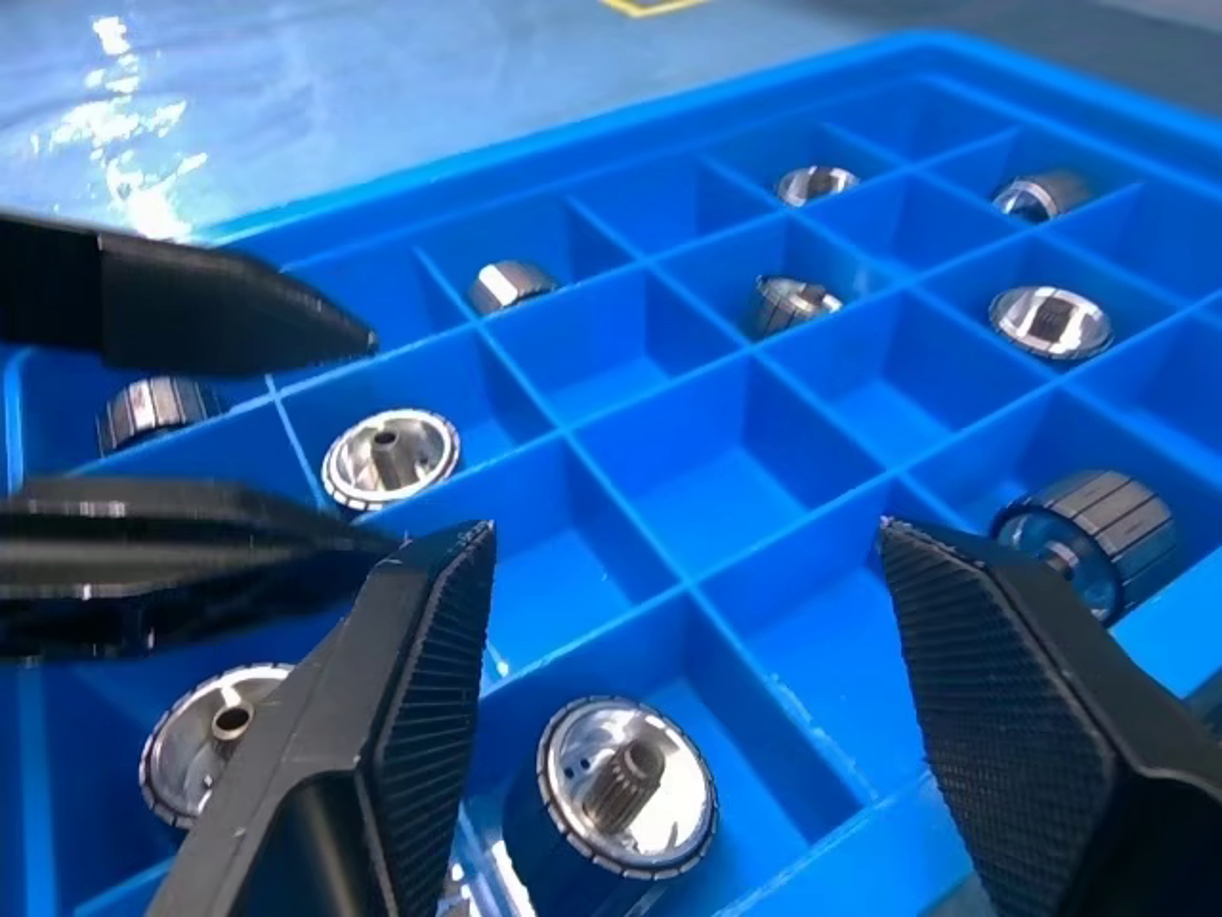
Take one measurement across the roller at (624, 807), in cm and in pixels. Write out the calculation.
Physical span ≈ 3.7 cm
Edges: (505, 807), (716, 807)
Span in the image = 716 − 505 = 211 px
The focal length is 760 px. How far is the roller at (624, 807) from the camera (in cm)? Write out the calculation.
Distance = focal length × physical span / span in the image = 760 × 3.7 / 211 = 13.3 cm
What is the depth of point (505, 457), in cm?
17.1
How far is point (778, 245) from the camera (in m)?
0.24
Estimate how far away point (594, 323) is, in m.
0.22
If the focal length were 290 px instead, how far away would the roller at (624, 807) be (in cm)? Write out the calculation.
Distance = focal length × physical span / span in the image = 290 × 3.7 / 211 = 5.1 cm
